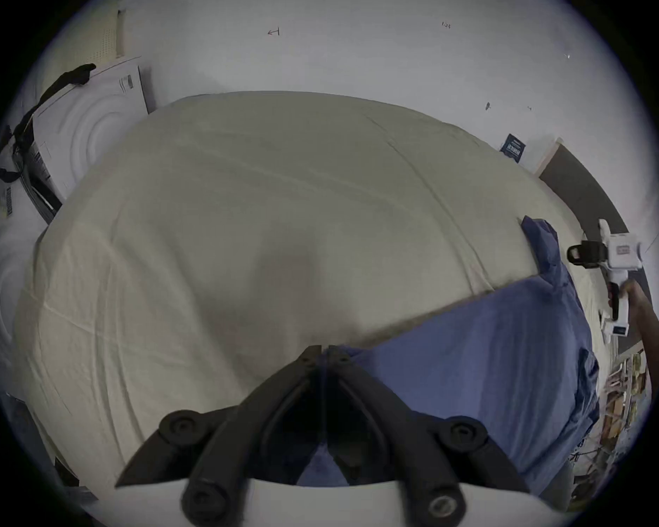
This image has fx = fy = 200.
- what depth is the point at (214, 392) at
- 10.1 cm
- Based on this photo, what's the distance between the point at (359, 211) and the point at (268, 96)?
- 60.9 cm
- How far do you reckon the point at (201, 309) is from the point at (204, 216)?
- 9.7 cm
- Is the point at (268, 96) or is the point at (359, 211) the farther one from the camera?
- the point at (268, 96)
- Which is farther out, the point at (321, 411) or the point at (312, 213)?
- the point at (312, 213)
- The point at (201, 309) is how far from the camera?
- 12.8 cm
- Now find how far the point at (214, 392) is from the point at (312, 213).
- 17.2 cm
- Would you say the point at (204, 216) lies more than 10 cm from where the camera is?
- yes
